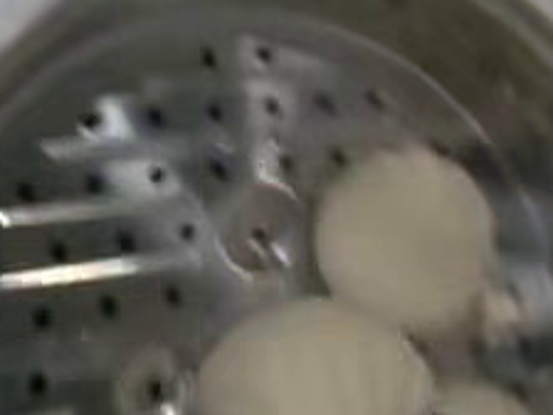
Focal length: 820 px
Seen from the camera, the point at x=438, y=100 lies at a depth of 363 mm.
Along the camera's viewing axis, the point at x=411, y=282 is 308 mm out.
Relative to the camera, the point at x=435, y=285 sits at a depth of 310 mm.
